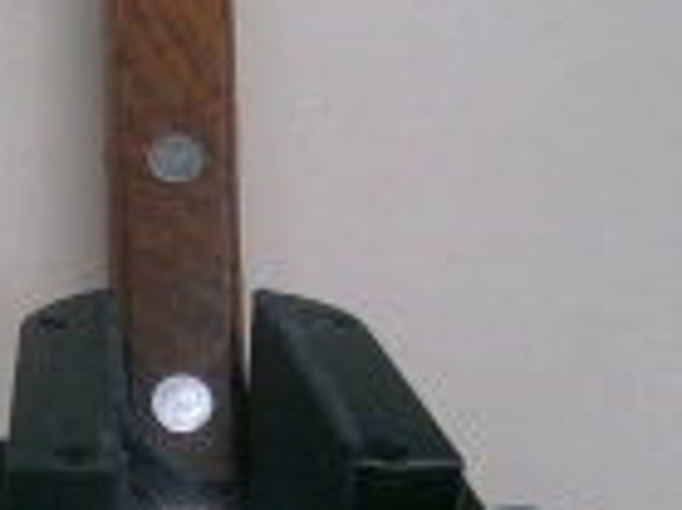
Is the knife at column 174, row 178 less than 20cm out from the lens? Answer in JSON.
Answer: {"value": true}
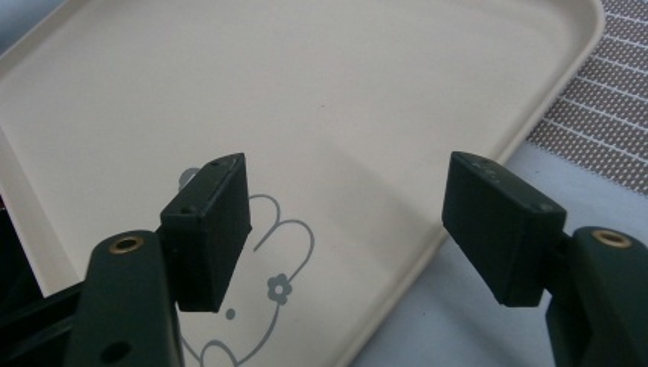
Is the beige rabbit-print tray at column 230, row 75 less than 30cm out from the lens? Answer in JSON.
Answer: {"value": true}
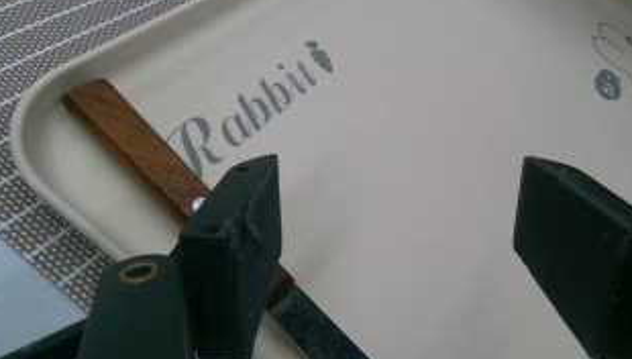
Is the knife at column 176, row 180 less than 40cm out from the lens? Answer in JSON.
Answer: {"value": true}
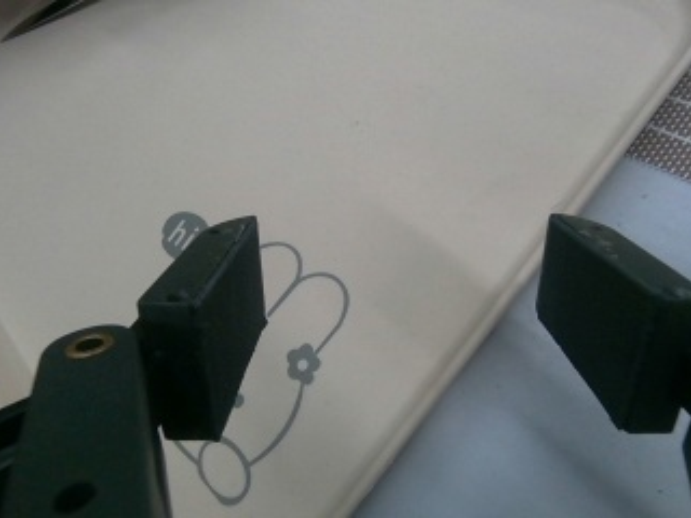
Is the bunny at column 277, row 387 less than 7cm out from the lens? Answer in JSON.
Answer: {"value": false}
